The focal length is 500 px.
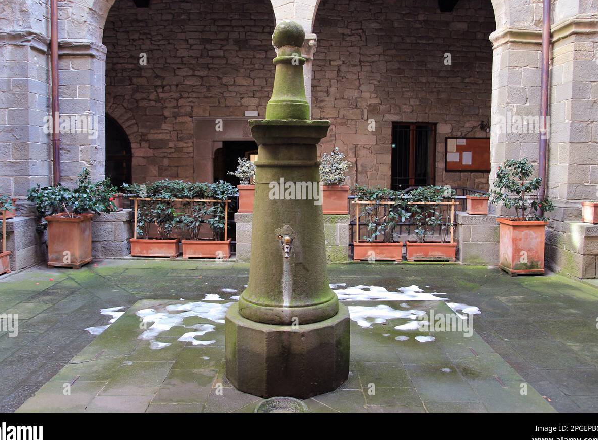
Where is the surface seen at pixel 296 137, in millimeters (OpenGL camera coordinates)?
(-12, 409, -2461)

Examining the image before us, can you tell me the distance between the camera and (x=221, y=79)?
30.0 ft

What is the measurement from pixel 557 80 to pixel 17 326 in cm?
583

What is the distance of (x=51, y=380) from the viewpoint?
259 centimetres

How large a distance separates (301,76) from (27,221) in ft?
14.0

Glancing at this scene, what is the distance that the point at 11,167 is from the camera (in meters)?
5.57

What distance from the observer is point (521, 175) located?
5499 millimetres

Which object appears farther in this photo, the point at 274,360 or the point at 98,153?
the point at 98,153

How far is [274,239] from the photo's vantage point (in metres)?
2.47

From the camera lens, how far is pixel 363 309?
150 inches

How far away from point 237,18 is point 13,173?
5.19 m

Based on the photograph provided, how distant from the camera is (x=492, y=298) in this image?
4448mm

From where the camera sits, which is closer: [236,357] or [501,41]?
[236,357]

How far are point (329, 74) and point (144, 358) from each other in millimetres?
7417

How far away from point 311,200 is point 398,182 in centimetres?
736

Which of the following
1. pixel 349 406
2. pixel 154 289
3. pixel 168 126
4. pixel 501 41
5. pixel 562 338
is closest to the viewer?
pixel 349 406

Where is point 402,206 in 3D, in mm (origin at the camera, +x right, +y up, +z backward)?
(1267, 169, -6085)

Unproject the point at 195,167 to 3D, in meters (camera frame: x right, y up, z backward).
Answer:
(-1.94, 0.99, -9.22)

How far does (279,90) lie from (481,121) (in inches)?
313

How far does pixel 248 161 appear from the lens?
6029 millimetres

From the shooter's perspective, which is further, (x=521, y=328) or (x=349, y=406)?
(x=521, y=328)

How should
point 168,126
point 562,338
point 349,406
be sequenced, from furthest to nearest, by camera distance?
1. point 168,126
2. point 562,338
3. point 349,406

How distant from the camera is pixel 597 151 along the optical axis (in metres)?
5.42
